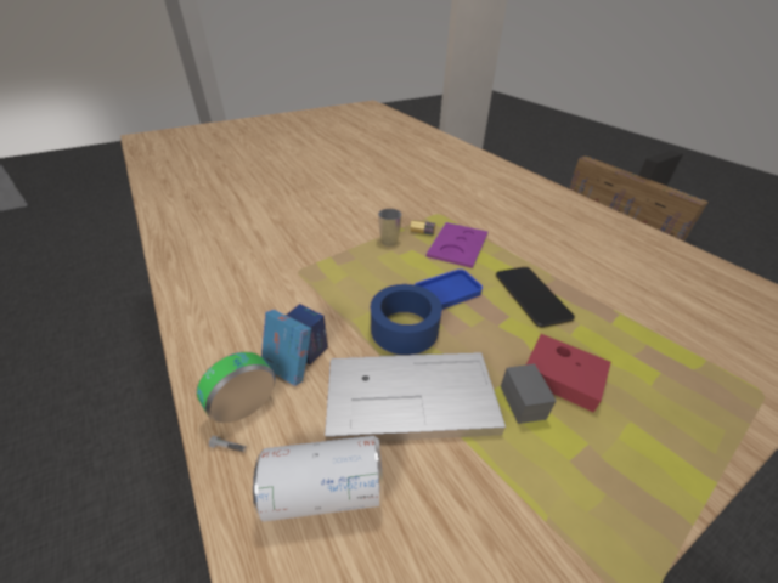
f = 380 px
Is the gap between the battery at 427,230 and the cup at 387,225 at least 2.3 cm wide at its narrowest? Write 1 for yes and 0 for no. 1
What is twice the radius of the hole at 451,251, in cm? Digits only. 4.7
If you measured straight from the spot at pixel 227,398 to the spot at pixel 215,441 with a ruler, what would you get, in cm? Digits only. 5.4
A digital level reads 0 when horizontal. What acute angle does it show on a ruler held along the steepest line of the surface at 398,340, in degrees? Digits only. 90
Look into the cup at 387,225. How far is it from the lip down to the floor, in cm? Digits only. 6.2
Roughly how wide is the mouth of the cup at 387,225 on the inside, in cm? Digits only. 4.6
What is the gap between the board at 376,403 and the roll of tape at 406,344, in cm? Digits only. 1.6
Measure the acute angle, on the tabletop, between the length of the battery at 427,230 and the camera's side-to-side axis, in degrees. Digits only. 17
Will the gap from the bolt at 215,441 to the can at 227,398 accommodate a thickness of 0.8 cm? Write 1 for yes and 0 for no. 1
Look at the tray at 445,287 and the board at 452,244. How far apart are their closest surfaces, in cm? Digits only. 2.8
